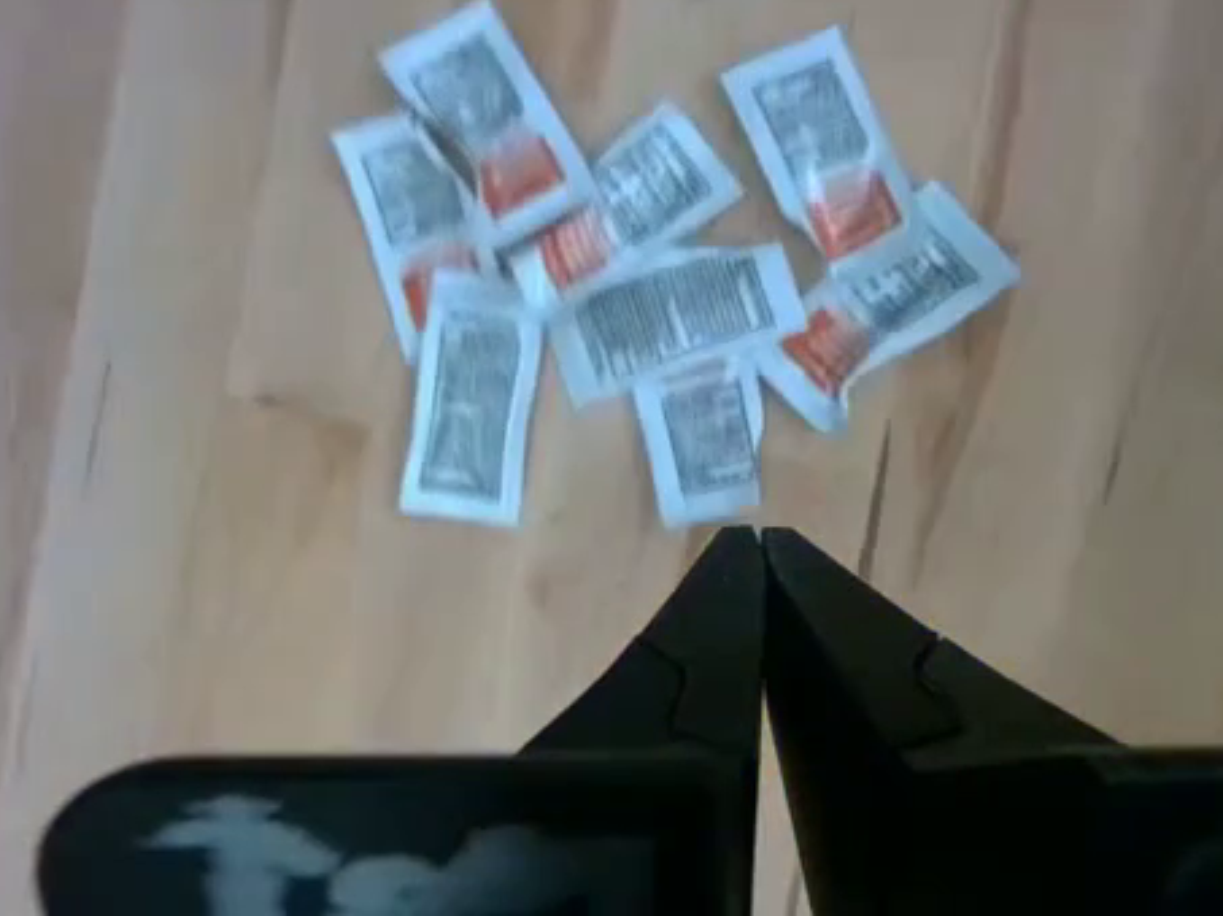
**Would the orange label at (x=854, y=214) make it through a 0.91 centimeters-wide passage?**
no

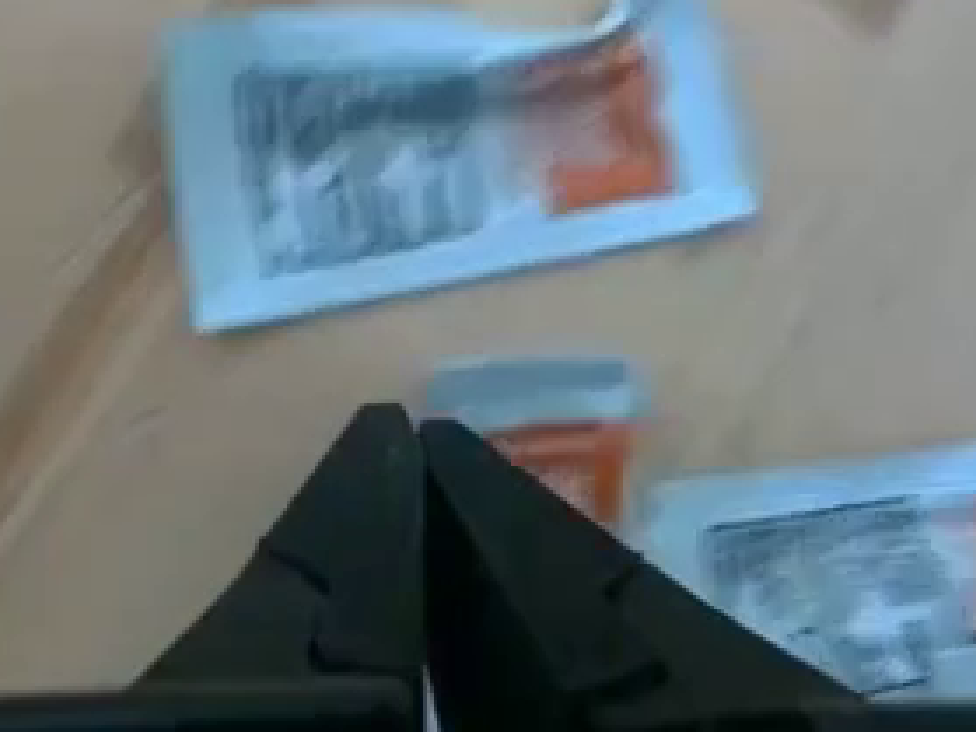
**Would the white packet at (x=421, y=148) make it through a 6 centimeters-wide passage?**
yes

